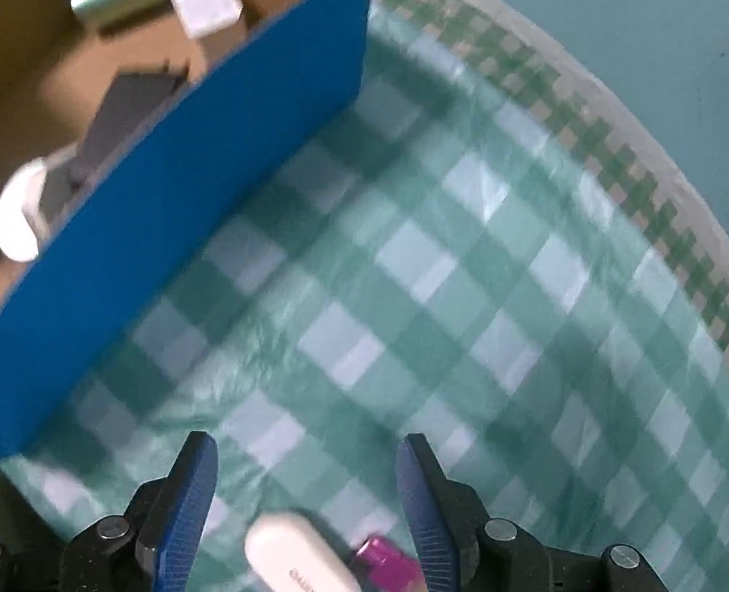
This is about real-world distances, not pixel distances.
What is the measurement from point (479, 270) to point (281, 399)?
12.7 cm

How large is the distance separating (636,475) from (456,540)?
9.21 inches

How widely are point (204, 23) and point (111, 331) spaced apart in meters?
0.169

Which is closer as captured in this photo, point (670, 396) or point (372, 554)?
point (372, 554)

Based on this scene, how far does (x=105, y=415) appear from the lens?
20.9 cm

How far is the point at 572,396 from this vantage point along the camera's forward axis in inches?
9.15

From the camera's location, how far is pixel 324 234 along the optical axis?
0.233 meters

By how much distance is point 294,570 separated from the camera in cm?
18.3

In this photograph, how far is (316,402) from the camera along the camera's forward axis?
0.724 ft

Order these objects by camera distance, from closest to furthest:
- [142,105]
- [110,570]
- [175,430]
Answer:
1. [110,570]
2. [142,105]
3. [175,430]

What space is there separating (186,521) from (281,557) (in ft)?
0.428

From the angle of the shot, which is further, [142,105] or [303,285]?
[303,285]

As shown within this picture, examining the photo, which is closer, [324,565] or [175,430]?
[324,565]

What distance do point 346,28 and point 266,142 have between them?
0.220 ft

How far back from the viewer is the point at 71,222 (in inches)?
4.56

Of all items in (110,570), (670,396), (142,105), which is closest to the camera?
(110,570)

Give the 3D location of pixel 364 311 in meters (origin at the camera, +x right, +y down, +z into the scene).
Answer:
(0.000, 0.008, 0.229)

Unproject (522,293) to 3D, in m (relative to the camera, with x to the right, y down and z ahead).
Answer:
(0.089, -0.002, 0.238)

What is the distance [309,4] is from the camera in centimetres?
13.4

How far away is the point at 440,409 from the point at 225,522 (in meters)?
0.131

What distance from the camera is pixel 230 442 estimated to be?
214mm

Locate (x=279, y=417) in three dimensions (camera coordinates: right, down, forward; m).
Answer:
(-0.043, 0.062, 0.218)

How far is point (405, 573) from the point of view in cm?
20.1
